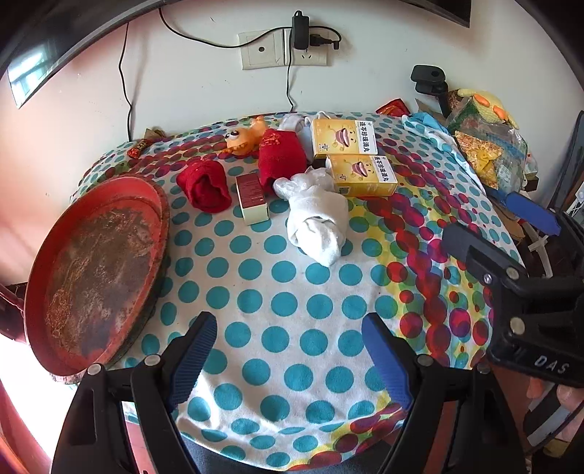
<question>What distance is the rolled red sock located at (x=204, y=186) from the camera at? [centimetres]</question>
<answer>23.3 centimetres</answer>
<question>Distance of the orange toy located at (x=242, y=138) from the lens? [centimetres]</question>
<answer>29.8 centimetres</answer>
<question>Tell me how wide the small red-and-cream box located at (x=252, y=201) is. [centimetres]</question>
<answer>2.8 centimetres</answer>
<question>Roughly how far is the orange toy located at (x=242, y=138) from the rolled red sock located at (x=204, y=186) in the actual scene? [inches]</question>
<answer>4.6 inches</answer>
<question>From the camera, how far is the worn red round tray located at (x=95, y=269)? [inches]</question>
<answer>8.9 inches</answer>
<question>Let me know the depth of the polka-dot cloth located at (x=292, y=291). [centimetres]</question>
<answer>21.0 centimetres</answer>
